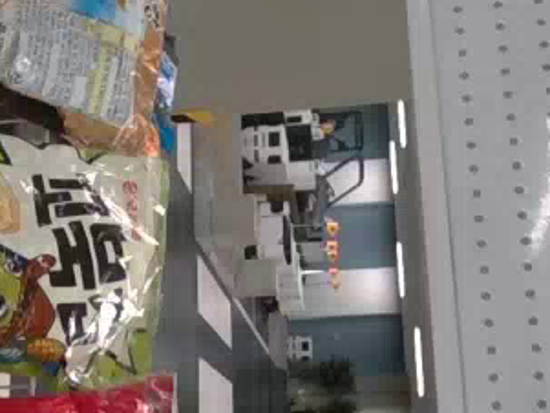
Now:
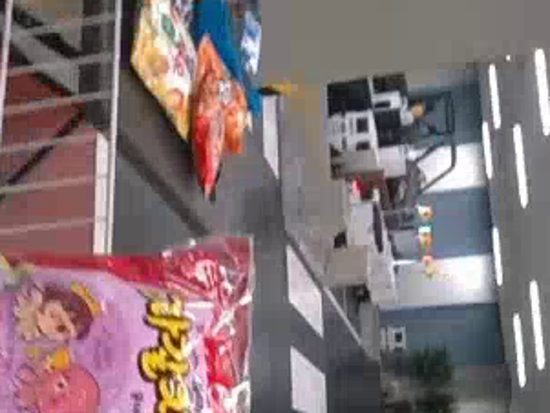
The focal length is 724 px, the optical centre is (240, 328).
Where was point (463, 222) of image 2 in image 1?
[369, 235]
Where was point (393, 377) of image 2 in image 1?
[299, 385]
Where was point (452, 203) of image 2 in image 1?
[359, 217]
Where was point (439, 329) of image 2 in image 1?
[344, 339]
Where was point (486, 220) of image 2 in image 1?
[392, 234]
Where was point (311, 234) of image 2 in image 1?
[222, 246]
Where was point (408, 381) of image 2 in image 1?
[313, 389]
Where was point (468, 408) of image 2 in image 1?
out of view
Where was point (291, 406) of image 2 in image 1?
out of view
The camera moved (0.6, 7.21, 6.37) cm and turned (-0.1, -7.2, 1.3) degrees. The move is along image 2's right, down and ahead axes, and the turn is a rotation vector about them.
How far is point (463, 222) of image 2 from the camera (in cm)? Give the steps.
Same point in image 1: (369, 235)
Lens distortion: small
With the camera's turn undone = (369, 235) rotated by (0.1, 7.2, -1.3) degrees = (463, 227)
Parallax in y = 227 - 222 = 5 px, too small to triangulate
Depth ≈ 878.5 cm
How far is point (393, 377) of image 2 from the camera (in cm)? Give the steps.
Same point in image 1: (299, 385)
Lens distortion: small
With the camera's turn undone = (299, 385) rotated by (0.1, 7.2, -1.3) degrees = (393, 382)
Parallax in y = 382 - 377 = 5 px, too small to triangulate
Depth ≈ 920.5 cm
